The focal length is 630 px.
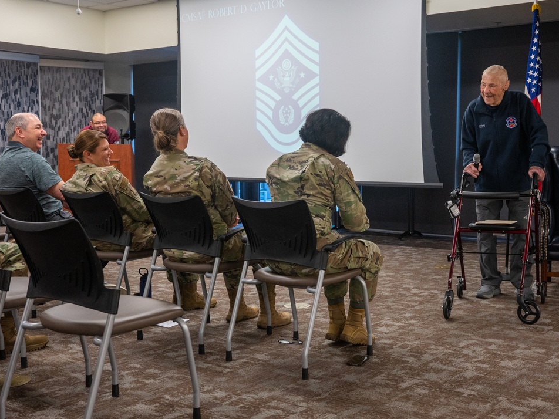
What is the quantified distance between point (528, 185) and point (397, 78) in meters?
2.52

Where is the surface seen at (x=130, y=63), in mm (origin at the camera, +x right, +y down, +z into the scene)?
(-2450, -2412, 10410)

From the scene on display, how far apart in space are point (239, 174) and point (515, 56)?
3.54 meters

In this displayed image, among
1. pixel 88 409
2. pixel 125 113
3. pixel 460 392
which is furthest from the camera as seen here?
pixel 125 113

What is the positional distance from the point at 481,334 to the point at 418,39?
12.2 ft

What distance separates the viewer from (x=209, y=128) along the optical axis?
27.0 feet

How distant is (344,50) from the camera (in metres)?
6.90

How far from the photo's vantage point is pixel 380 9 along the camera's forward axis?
21.6 feet

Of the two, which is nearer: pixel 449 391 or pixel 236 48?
pixel 449 391

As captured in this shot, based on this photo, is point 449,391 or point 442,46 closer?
point 449,391

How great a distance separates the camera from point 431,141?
6.41 metres

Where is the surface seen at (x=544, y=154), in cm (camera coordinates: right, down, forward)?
(172, -36, 411)

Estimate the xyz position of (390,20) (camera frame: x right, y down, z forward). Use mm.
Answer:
(1151, -1952, 6526)

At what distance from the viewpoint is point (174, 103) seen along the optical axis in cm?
1013

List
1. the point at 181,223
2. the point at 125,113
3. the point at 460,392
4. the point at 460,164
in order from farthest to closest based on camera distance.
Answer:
the point at 125,113, the point at 460,164, the point at 181,223, the point at 460,392

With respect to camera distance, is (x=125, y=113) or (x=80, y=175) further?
(x=125, y=113)

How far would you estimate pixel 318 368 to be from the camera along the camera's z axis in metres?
2.97

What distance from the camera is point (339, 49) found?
6942 mm

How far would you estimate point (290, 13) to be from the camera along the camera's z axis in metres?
7.30

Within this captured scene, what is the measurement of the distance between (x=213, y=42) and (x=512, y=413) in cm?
658

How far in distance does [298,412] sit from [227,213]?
137cm

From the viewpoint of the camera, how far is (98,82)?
417 inches

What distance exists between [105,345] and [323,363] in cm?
129
